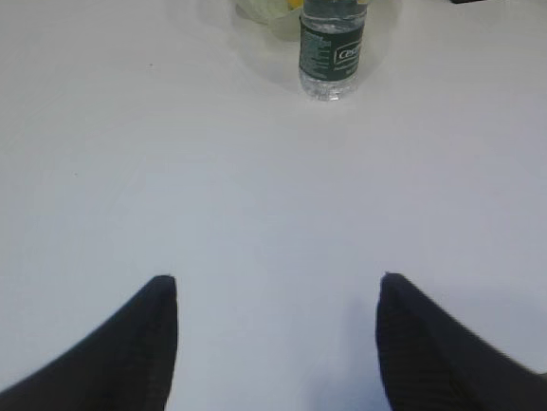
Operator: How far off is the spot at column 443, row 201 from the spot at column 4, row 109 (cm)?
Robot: approx. 44.4 centimetres
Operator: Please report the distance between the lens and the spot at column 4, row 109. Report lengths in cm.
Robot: approx. 48.1 centimetres
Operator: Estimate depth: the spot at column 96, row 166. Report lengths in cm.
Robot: approx. 43.6 centimetres
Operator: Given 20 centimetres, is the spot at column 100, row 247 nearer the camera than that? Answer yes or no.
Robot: no
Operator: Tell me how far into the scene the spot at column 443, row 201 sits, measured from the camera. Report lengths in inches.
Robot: approx. 16.1 inches
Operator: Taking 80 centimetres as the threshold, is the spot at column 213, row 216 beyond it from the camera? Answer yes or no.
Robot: no
